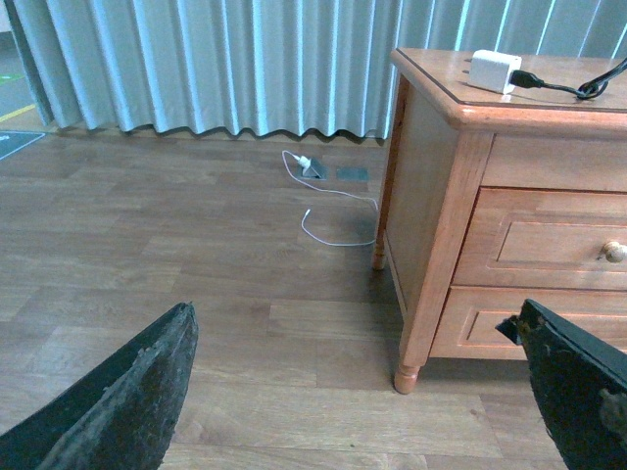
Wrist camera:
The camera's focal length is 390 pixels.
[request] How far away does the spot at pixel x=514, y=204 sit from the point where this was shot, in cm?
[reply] 46.3 cm
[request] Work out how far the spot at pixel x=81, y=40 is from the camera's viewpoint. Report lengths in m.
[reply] 1.556 m
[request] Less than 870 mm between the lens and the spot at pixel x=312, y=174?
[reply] Nope
